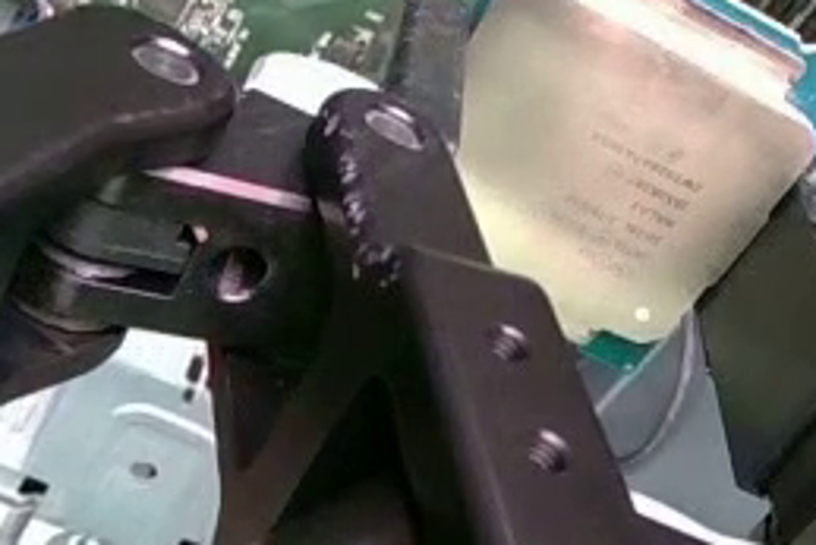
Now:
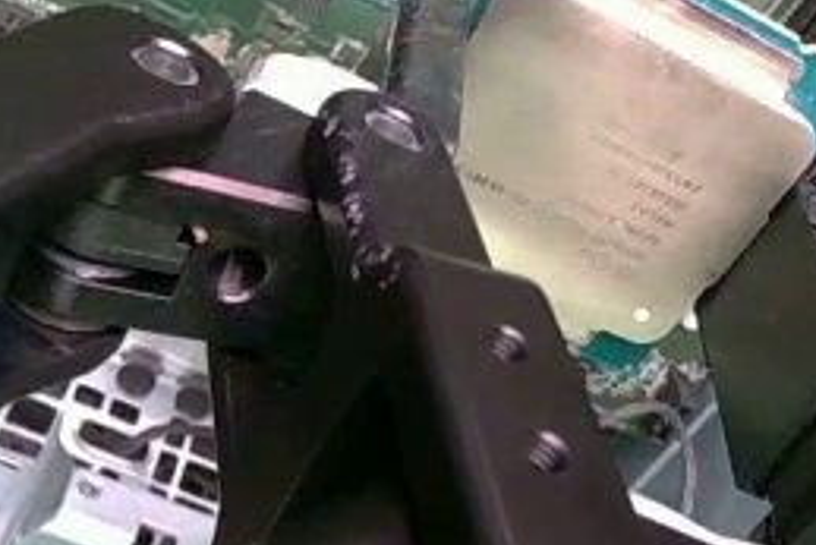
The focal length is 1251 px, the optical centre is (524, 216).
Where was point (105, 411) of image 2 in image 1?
hidden
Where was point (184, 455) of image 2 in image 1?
hidden
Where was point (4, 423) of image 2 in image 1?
hidden
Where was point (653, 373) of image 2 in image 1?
hidden
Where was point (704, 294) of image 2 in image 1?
on the gripper
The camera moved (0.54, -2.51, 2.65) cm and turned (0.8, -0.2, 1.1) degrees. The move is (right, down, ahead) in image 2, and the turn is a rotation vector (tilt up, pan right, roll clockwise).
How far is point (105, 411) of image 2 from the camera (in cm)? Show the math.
Match in image 1: hidden, so can't triangulate
Depth by eye ≈ 33.1 cm
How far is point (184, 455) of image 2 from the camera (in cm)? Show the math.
Match in image 1: hidden, so can't triangulate
Depth by eye ≈ 33.2 cm
